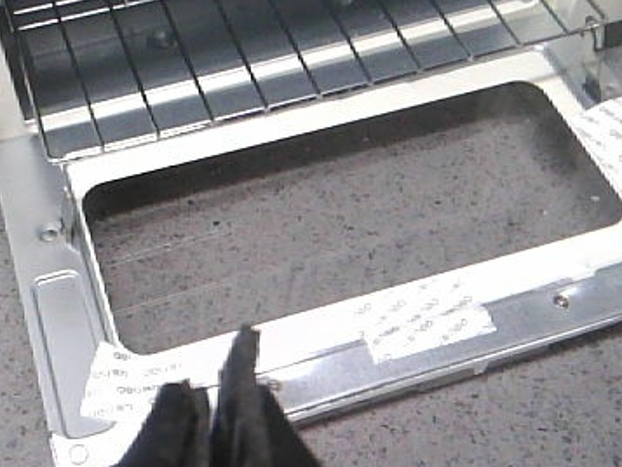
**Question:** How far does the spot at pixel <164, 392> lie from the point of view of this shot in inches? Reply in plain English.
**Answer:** I'd estimate 4.7 inches.

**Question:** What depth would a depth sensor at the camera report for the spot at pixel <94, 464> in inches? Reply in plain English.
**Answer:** Estimated at 11.5 inches.

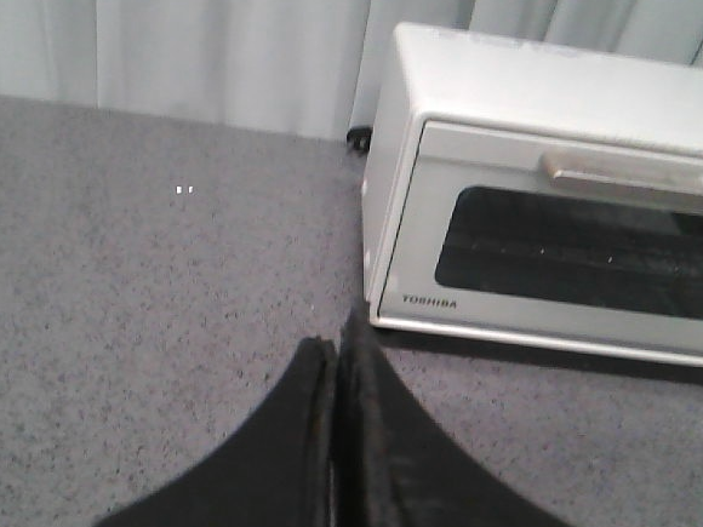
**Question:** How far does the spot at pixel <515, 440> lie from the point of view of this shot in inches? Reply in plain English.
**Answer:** I'd estimate 16.3 inches.

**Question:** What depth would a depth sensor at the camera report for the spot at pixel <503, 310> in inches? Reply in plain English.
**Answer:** Estimated at 17.3 inches.

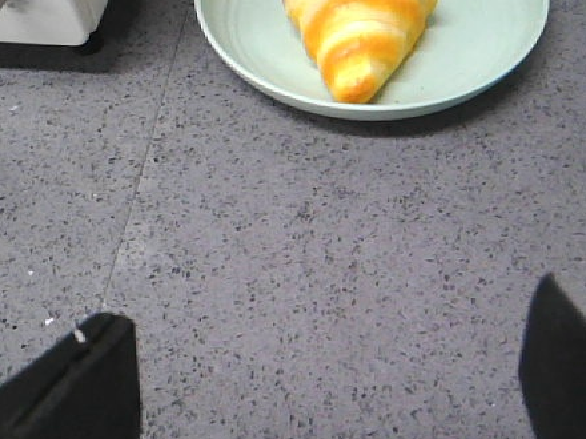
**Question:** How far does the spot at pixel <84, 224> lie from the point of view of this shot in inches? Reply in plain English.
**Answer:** I'd estimate 12.4 inches.

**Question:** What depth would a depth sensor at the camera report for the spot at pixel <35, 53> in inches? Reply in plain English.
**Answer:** Estimated at 15.1 inches.

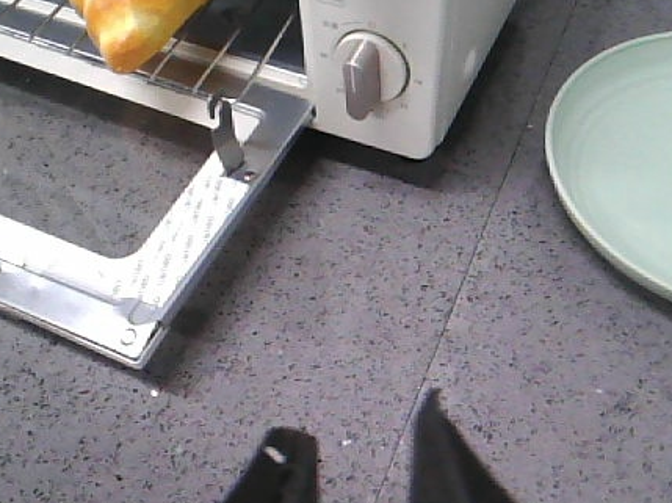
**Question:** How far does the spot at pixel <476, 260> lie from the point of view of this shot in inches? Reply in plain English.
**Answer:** I'd estimate 15.0 inches.

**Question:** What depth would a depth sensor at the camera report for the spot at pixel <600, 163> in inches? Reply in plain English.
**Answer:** Estimated at 16.1 inches.

